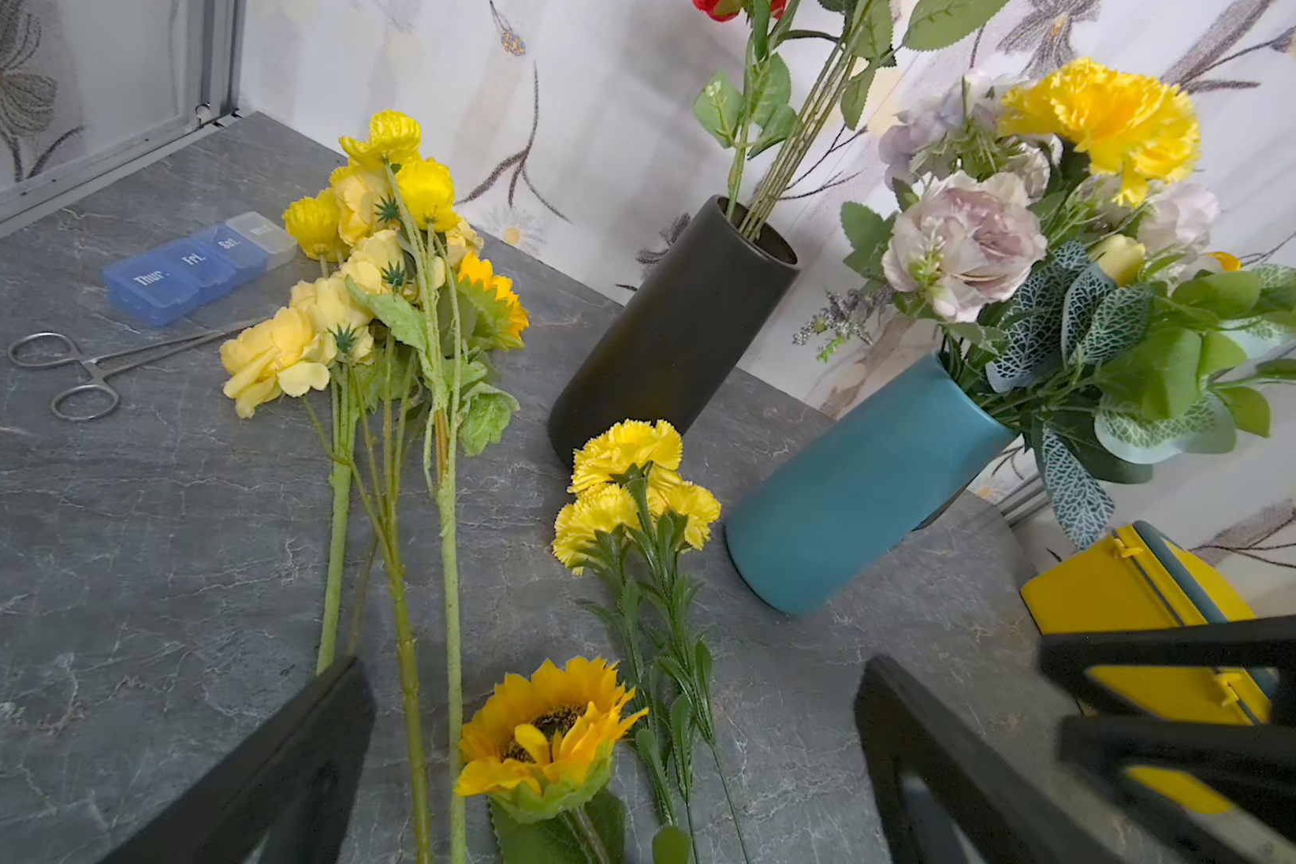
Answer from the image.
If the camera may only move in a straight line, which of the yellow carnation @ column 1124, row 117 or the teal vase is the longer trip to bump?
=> the teal vase
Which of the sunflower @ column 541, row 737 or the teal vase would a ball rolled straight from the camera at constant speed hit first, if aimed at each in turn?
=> the sunflower
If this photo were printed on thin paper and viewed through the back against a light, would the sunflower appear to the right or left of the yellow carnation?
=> right
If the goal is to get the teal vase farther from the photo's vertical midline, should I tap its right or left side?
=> left
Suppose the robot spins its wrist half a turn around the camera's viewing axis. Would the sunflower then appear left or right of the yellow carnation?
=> right
